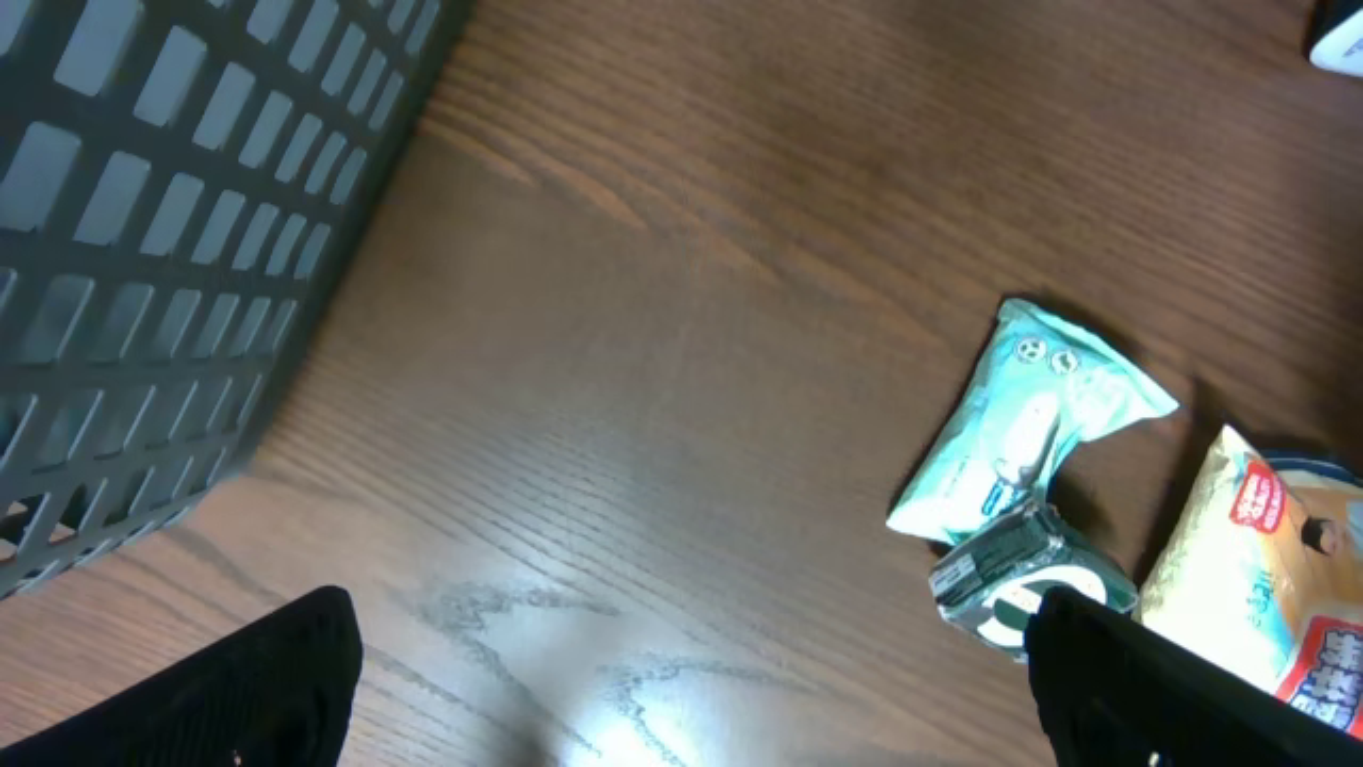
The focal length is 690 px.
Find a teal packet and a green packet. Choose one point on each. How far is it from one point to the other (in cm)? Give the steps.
Teal packet: pixel (1057, 393), depth ≈ 31.0 cm
Green packet: pixel (1029, 555), depth ≈ 29.1 cm
Difference across the image ≈ 7.2 cm
Depth difference = 31.0 − 29.1 = 1.9 cm
Straight-line distance = √(difference across the image² + depth difference²) = √(7.2² + 1.9²) = 7.4 cm
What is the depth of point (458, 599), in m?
0.355
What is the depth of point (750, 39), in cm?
34.3
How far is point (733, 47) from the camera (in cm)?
34.3
